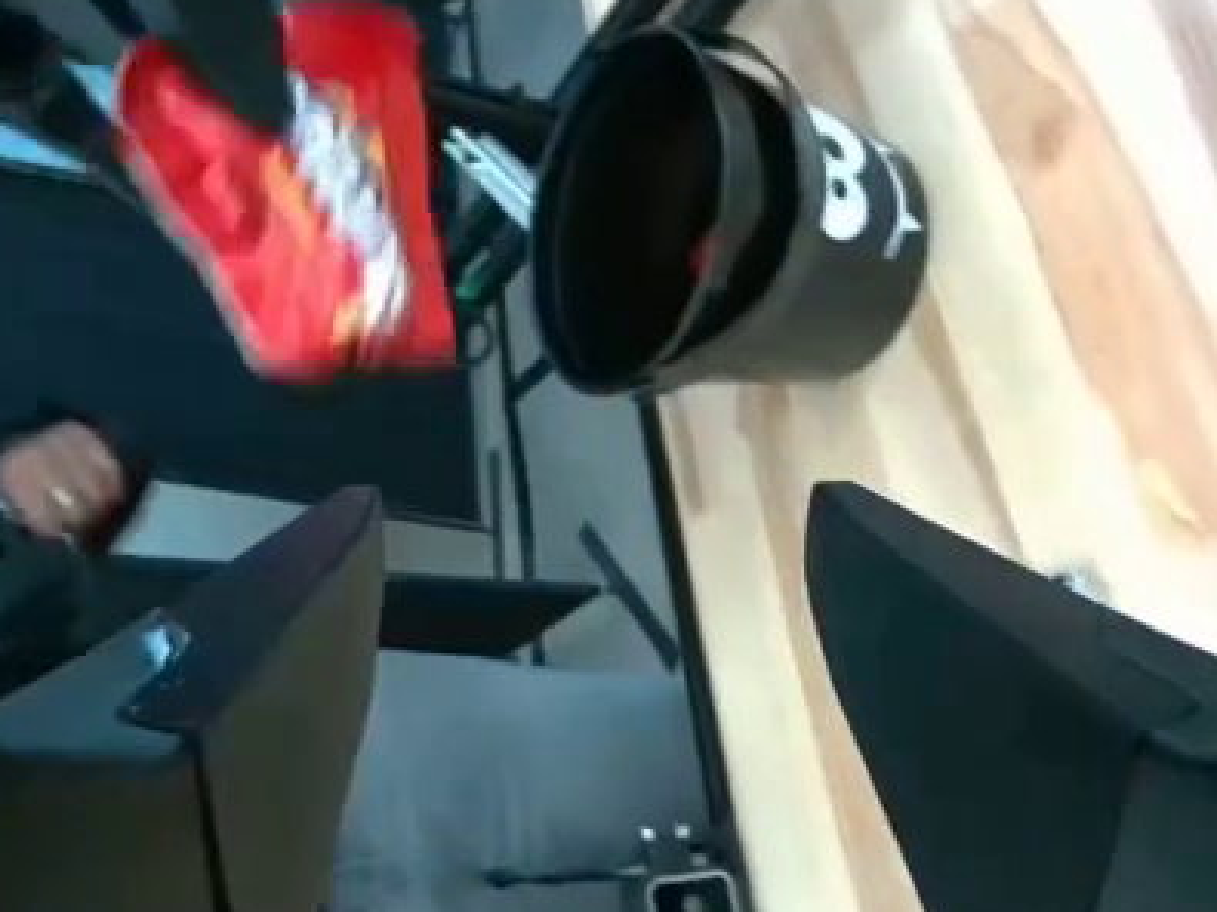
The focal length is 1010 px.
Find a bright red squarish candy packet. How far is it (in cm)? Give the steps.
Position in the image: (294, 214)
Opposite edges: (153, 207), (428, 173)
Apparent span = √((428 − 153)² + (207 − 173)²) = 277 px
True span ≈ 5.2 cm
Depth = focal length × true span / apparent span = 1010 × 5.2 / 277 = 19.0 cm
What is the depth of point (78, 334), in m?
2.26
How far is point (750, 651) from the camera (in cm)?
46.8
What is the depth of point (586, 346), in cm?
43.7
